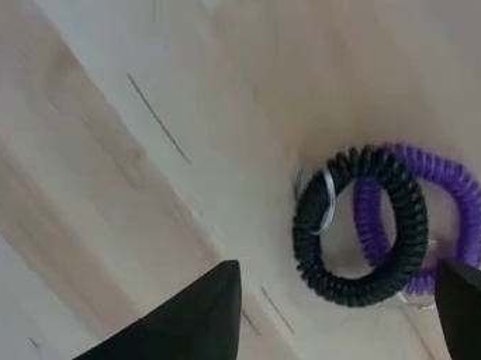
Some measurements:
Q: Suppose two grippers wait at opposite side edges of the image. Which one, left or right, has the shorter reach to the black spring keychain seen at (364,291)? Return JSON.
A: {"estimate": "right"}
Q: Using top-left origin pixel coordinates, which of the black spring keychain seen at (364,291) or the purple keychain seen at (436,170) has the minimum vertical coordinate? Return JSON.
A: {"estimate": "the purple keychain"}
